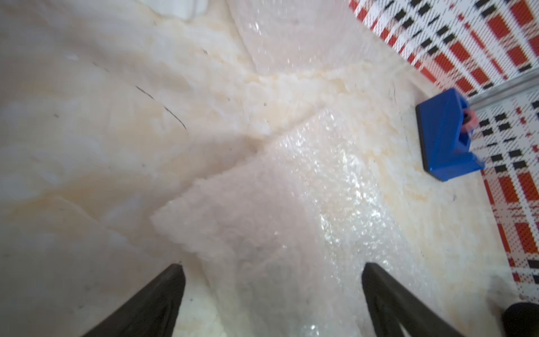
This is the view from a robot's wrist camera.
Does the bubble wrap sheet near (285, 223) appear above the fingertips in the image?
yes
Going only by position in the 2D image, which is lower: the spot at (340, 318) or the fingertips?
the spot at (340, 318)
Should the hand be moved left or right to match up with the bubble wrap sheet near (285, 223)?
right
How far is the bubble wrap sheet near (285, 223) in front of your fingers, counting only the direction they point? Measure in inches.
3.0
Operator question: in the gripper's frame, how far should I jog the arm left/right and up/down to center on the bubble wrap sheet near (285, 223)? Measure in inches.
right: 0.5 and down: 1.5
